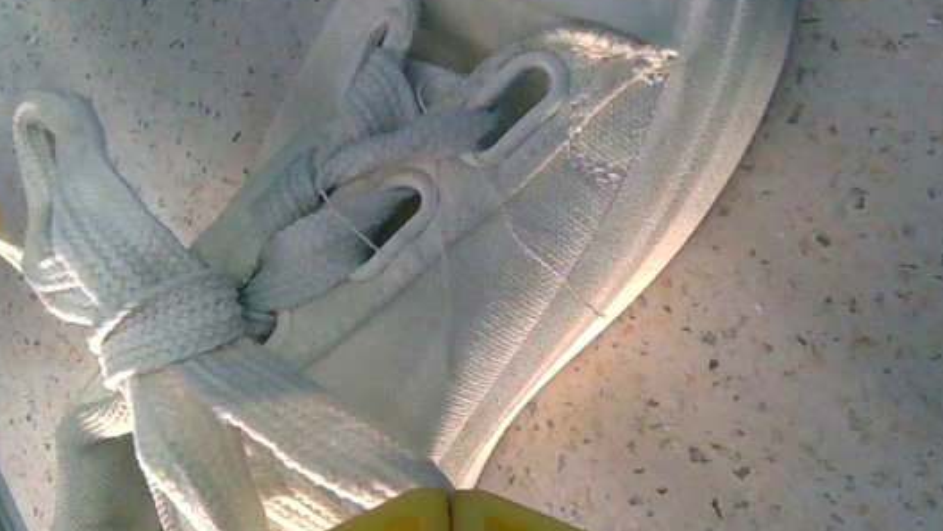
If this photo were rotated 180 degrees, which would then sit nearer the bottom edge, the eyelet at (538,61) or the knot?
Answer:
The eyelet
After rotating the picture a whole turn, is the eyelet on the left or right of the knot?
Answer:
Right
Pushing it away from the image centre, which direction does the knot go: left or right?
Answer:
Left
